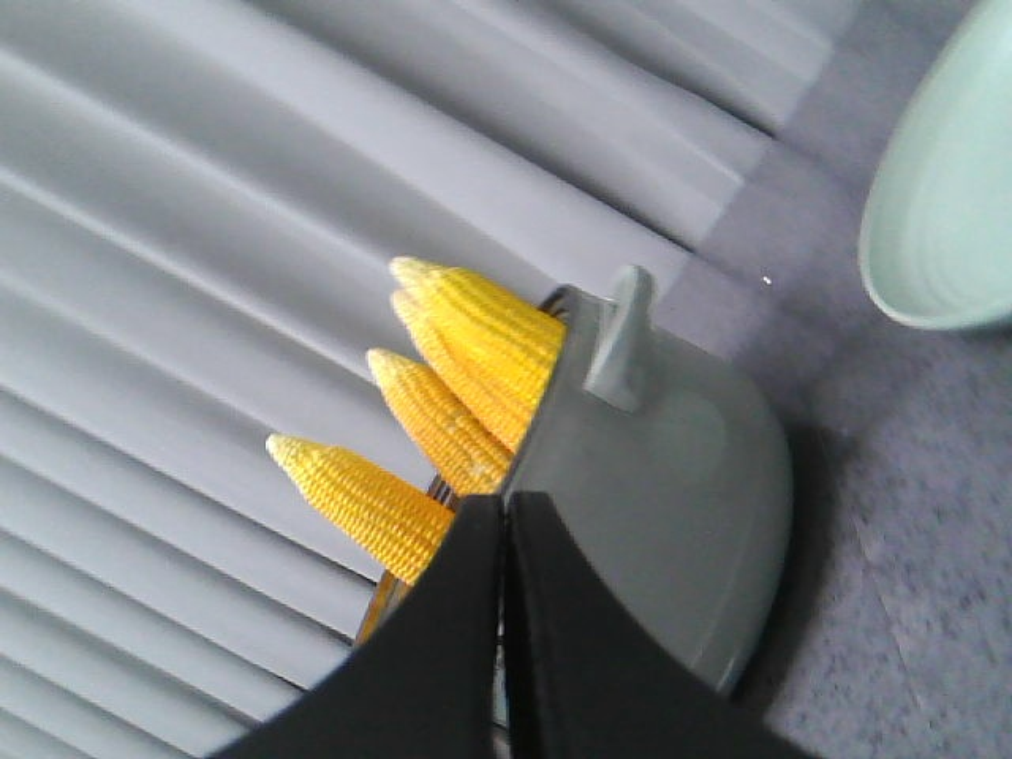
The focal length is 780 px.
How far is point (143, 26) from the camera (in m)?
0.73
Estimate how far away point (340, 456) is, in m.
0.47
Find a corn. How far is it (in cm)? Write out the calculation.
Position in the image: (388, 514)
Edge pixels: (333, 522), (373, 463)
Size in the image = sqrt((373 - 333)^2 + (522 - 463)^2) = 71 px
Real size ≈ 4.1 cm
Distance = focal length * real size / size in the image = 780 * 4.1 / 71 = 45.0 cm
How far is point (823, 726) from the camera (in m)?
0.28
